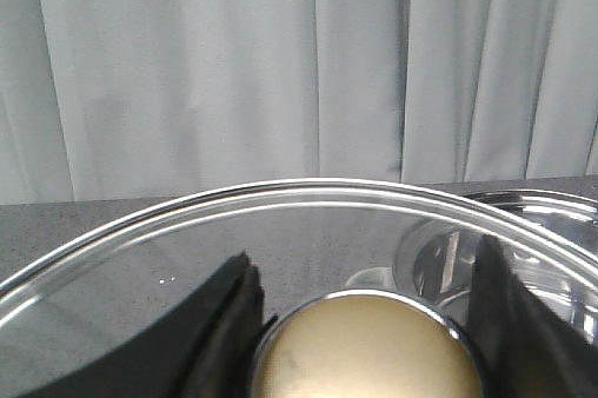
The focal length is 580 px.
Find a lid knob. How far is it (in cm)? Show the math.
Location: (371, 389)
Edges: (250, 385), (489, 385)
Span in pixels = 489 − 250 = 239 px
Actual span ≈ 4.0 cm
Distance from the camera = focal length × actual span / span in pixels = 580 × 4.0 / 239 = 9.7 cm
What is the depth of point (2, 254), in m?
0.651
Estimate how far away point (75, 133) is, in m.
0.716
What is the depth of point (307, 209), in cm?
23.4
